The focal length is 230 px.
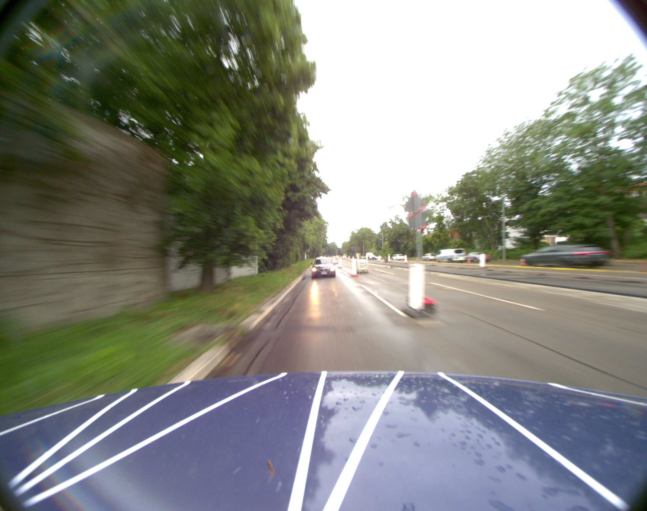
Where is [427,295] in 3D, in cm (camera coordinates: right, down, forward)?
(410, 149, 905)

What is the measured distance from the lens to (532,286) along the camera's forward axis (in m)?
10.3

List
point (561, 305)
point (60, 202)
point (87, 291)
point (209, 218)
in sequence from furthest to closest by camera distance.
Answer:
point (561, 305) > point (209, 218) > point (87, 291) > point (60, 202)

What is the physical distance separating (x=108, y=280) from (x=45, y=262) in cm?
95

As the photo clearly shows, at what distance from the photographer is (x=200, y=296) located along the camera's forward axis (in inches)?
306

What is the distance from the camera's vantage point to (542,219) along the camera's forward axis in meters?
23.5

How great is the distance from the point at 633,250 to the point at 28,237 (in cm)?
3556

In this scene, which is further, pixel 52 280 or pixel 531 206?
pixel 531 206

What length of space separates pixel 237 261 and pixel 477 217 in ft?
143

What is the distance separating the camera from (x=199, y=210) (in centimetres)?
642

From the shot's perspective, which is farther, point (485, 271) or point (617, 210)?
point (617, 210)

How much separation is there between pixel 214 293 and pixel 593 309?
1153 cm

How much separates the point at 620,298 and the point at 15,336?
14125 mm

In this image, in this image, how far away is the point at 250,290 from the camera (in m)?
9.30

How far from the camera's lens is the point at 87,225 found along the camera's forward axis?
415 centimetres

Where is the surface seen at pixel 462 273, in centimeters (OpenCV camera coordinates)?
(1025, 116, 1690)

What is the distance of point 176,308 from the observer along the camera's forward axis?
244 inches

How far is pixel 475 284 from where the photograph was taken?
37.0ft

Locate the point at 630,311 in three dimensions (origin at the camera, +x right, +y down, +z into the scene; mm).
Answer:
(8078, 1408, 5997)

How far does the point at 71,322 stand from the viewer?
13.6 feet

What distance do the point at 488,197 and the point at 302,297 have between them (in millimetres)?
39811

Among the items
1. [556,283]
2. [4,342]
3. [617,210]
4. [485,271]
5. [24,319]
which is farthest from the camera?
[617,210]

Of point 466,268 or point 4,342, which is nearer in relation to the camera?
point 4,342
